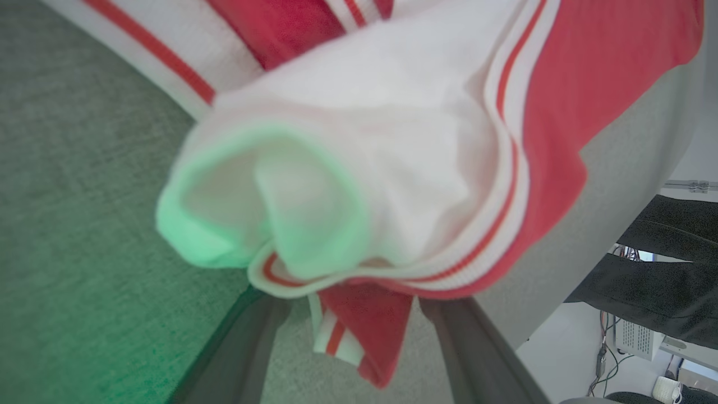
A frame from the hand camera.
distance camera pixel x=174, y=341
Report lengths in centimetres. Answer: Roughly 7.4 cm.
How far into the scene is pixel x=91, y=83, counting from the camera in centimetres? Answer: Roughly 5.6 cm.
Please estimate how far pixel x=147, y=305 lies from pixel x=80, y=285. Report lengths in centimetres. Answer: Roughly 1.5 cm.
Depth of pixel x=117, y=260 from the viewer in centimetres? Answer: Roughly 6.3 cm.
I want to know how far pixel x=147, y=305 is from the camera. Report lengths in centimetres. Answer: Roughly 6.8 cm.
